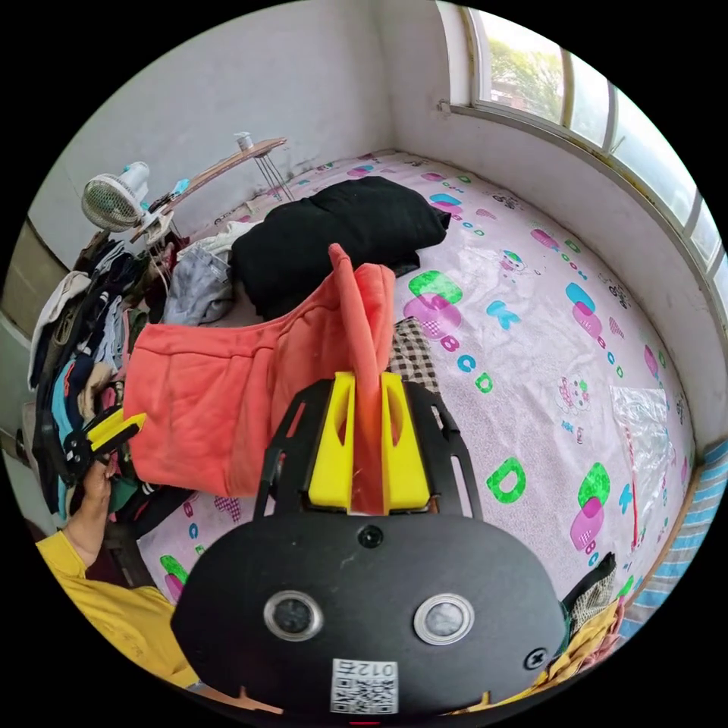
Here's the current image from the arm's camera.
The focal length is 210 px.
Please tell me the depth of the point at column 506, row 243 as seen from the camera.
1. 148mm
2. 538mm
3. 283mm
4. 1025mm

2.

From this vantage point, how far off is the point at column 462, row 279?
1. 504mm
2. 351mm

1.

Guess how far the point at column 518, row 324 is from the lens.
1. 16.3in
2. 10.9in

1.

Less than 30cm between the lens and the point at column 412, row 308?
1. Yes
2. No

2.

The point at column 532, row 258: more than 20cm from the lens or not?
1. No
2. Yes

2.

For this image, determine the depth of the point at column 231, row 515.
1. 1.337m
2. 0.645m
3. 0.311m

3.

